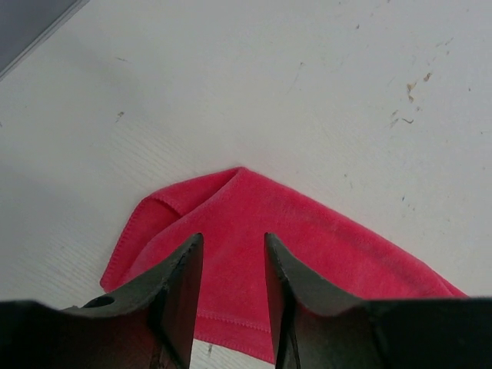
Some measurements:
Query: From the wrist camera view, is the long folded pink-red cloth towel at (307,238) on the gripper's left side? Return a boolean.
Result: false
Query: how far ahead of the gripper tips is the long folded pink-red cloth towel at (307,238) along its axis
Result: 7.3 cm
